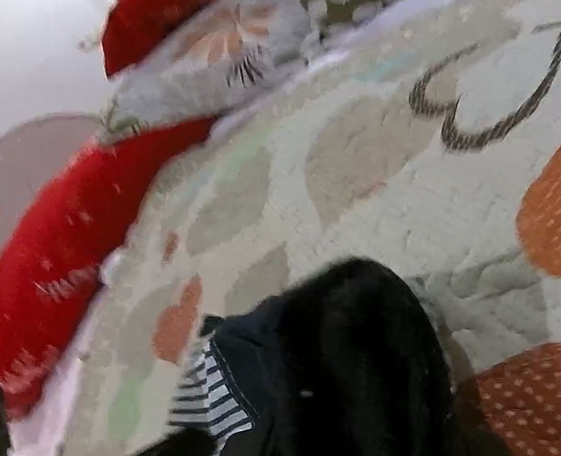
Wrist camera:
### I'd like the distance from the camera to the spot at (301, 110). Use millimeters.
382mm

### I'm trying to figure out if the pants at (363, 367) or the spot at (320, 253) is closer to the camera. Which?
The pants at (363, 367)

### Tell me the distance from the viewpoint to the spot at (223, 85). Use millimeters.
556mm

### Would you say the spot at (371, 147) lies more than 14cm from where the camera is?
Yep

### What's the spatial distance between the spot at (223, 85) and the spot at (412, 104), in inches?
15.0in

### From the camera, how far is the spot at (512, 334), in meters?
0.113m

